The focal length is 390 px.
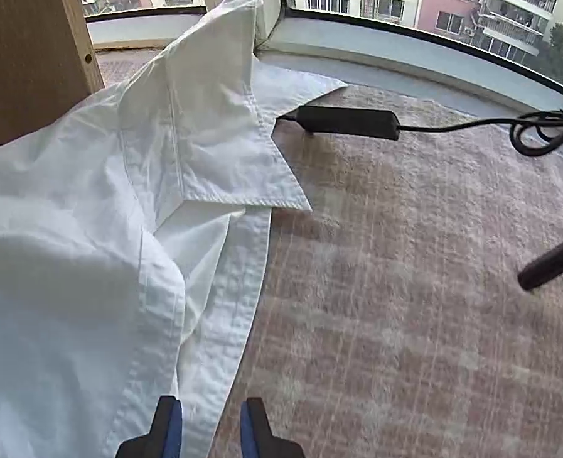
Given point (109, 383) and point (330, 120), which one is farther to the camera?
point (330, 120)

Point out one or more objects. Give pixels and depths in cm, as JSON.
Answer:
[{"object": "collar", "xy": [209, 140], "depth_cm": 24.6}]

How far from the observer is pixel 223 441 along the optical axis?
6.67 inches

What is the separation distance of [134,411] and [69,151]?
0.525 feet

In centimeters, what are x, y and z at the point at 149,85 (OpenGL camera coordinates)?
(-7.9, 9.5, -22.6)

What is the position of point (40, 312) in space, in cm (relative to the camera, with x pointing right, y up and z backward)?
(-12.9, -4.1, -17.5)

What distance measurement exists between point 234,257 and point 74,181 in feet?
0.347

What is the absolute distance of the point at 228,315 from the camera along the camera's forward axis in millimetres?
203

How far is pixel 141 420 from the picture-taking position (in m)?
0.156

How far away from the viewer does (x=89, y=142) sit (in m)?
0.218

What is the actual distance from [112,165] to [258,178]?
3.51 inches

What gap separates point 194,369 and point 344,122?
186 mm

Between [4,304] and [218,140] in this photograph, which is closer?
[4,304]

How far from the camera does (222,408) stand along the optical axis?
0.178m

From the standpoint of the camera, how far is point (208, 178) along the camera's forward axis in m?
0.235

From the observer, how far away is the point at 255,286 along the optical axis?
0.211 m

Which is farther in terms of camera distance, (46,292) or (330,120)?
(330,120)

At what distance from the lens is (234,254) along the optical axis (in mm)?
219
